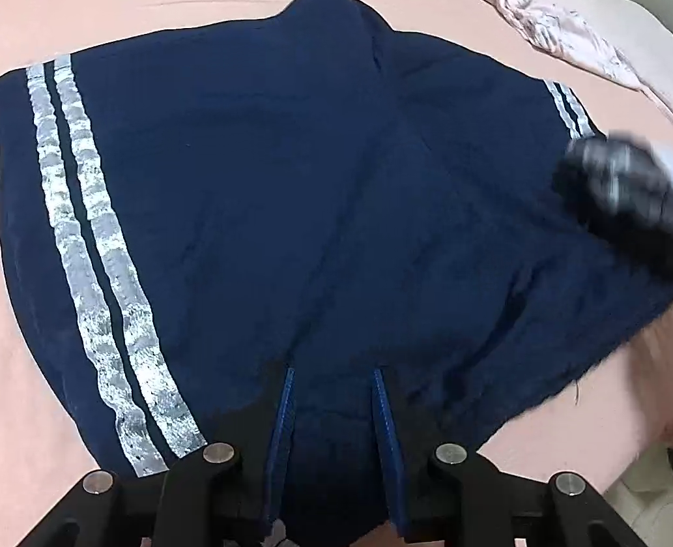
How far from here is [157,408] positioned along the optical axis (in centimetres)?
10.6

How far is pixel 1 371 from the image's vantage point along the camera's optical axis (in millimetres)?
95

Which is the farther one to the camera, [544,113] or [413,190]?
[544,113]

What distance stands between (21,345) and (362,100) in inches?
7.32

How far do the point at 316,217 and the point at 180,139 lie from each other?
0.223ft

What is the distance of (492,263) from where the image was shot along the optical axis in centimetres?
16.4

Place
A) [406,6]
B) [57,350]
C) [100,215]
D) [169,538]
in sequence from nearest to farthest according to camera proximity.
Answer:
[169,538] < [57,350] < [100,215] < [406,6]

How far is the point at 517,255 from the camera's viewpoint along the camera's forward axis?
170 mm

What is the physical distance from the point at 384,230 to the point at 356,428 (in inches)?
2.98

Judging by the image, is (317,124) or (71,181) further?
(317,124)

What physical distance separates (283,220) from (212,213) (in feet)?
0.087

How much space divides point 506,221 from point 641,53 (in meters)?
0.621

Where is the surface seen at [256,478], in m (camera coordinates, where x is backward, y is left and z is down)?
(-0.068, 0.015, 0.039)

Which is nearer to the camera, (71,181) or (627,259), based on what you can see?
(71,181)

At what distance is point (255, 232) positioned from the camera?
5.57 inches

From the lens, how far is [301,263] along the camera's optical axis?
0.462 ft

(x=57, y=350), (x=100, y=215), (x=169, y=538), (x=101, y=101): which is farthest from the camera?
(x=101, y=101)

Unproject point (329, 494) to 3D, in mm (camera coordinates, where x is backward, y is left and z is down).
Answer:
(-110, 2, 67)

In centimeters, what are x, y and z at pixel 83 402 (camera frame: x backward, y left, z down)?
(-10.0, 7.7, 3.9)

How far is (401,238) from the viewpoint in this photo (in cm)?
15.7

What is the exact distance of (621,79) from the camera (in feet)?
1.262

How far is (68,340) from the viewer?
0.107 metres

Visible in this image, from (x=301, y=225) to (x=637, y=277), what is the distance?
186mm
